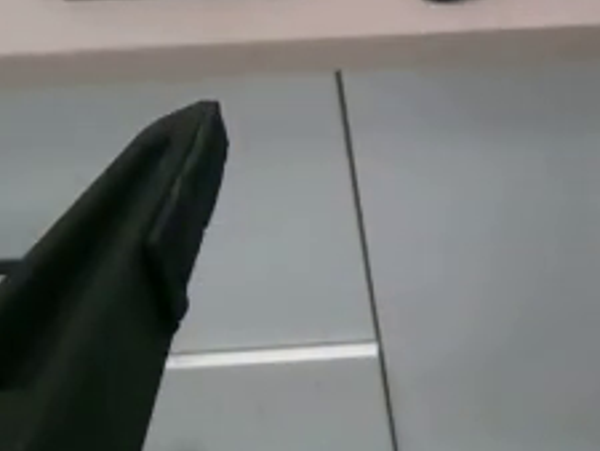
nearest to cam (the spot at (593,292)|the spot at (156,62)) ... the spot at (156,62)
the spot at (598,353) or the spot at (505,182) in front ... the spot at (505,182)
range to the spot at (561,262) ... 19.3 in
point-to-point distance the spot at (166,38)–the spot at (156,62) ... 0.5 in
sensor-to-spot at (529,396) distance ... 23.1 in
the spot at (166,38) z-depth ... 15.9 in
